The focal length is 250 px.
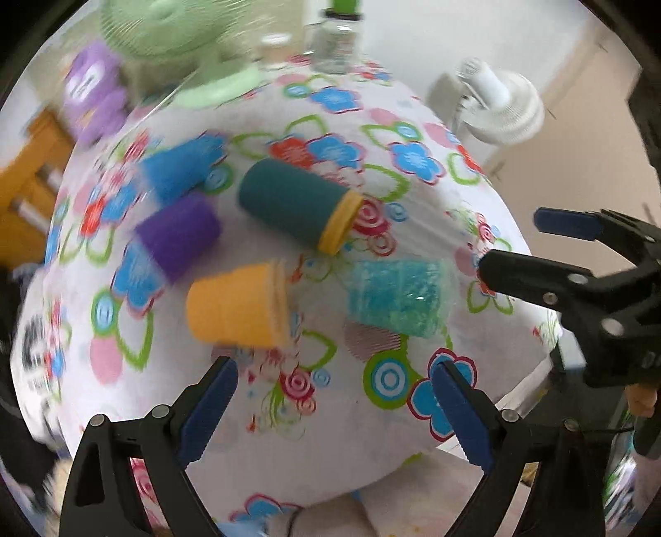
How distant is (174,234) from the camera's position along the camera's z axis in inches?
6.93

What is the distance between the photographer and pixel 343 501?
0.601 feet

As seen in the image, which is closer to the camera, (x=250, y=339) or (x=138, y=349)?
(x=250, y=339)

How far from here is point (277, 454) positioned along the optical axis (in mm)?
188

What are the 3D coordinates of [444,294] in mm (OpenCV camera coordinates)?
(84, 5, 178)

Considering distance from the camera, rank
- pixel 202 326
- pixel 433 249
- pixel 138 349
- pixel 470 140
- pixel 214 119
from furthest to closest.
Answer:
1. pixel 470 140
2. pixel 214 119
3. pixel 433 249
4. pixel 138 349
5. pixel 202 326

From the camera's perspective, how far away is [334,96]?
0.331 m

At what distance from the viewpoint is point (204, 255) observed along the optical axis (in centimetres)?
23.1

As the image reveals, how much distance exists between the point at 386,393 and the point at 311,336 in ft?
0.285

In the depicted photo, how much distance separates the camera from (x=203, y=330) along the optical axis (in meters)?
0.172

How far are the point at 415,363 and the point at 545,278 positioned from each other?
17.5 cm

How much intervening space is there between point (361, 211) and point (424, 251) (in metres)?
0.082

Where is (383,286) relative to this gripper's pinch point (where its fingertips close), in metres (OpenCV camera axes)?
(0.038, -0.036, 0.054)

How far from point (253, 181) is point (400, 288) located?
0.512ft

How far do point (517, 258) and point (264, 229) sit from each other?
224 mm

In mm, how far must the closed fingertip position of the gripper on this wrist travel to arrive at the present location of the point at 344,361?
96

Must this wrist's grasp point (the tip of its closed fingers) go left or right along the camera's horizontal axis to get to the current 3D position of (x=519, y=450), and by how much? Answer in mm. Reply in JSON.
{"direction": "right", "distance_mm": 55}

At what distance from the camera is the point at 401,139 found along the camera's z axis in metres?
0.314

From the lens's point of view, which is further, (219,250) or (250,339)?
(219,250)

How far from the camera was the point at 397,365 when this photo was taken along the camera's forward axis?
0.225m

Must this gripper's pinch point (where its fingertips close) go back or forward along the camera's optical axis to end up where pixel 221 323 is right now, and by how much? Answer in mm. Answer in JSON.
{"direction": "forward", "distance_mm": 36}

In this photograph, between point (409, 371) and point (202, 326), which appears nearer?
point (202, 326)

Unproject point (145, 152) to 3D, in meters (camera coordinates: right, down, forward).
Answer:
(-0.280, -0.202, 0.261)

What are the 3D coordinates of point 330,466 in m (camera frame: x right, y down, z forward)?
(-0.002, 0.163, 0.191)

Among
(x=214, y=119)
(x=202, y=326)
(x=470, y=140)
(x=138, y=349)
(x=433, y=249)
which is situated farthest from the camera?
(x=470, y=140)

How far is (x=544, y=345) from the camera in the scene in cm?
25.3

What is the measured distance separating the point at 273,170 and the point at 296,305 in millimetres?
126
